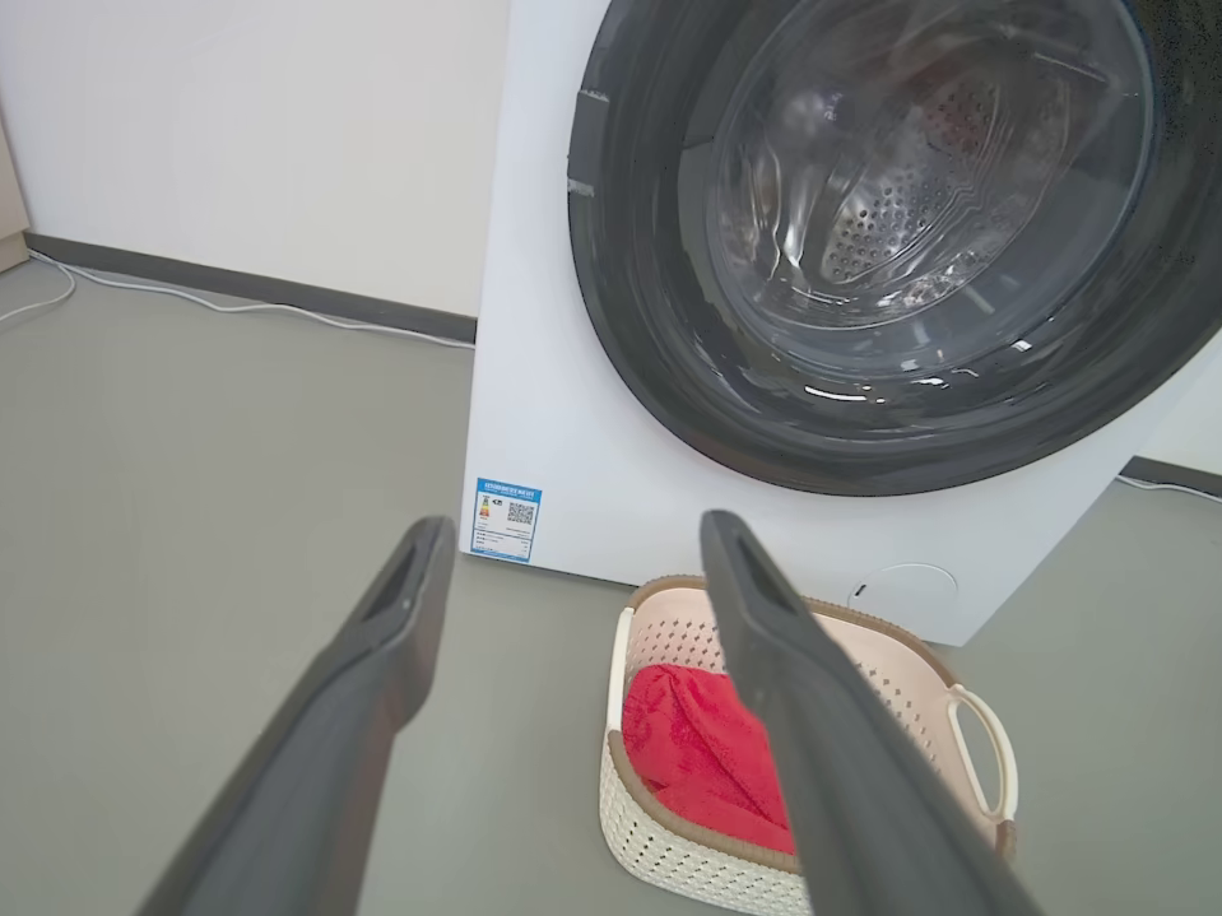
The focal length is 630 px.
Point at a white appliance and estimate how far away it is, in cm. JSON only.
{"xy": [890, 227], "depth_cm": 48.9}
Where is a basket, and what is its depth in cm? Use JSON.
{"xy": [704, 864], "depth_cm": 42.2}
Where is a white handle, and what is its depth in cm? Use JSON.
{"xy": [623, 622], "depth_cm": 51.4}
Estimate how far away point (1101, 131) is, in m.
0.41
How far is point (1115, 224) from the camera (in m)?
0.44
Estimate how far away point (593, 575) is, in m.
0.74
